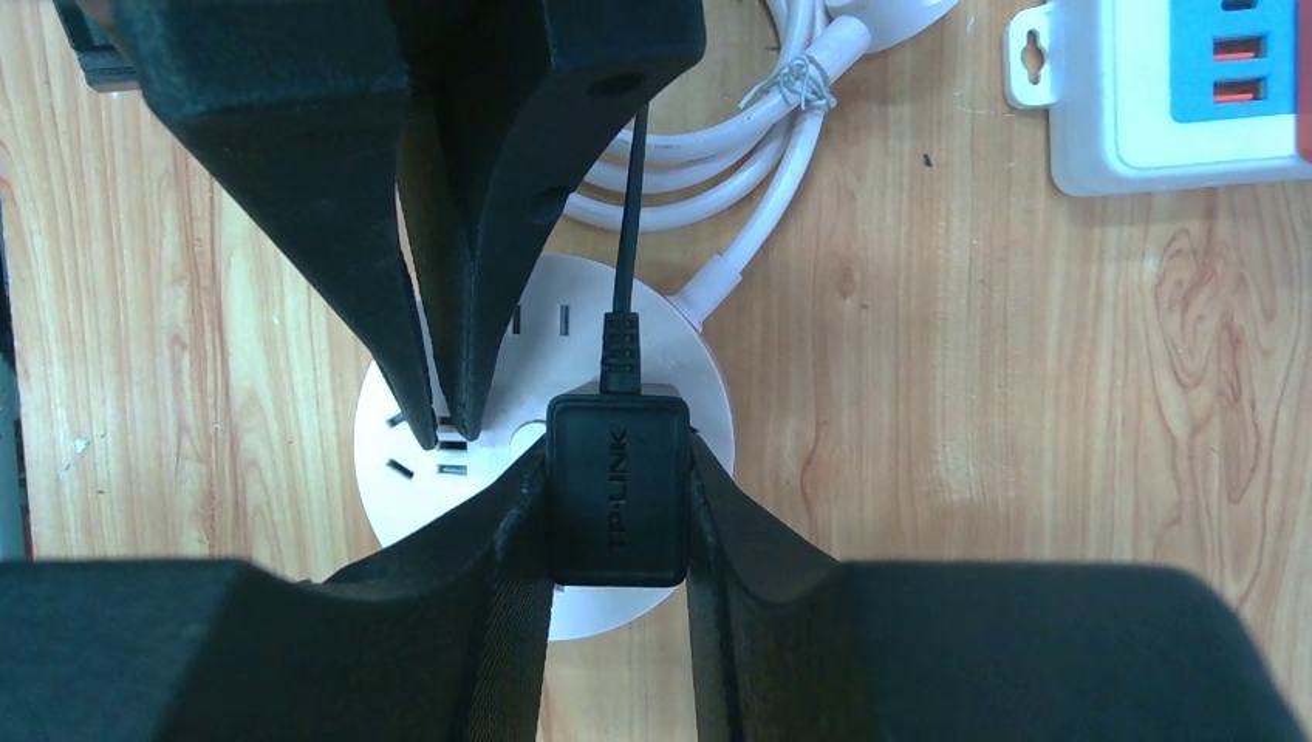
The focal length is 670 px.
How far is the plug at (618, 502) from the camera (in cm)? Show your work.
True span ≈ 3.4 cm
Edges: (618, 394), (618, 585)
Apparent span = 585 - 394 = 191 px
Distance from the camera = focal length * true span / apparent span = 670 * 3.4 / 191 = 11.9 cm
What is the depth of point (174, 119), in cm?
5.6
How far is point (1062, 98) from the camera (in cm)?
18.1
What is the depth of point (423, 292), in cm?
15.2
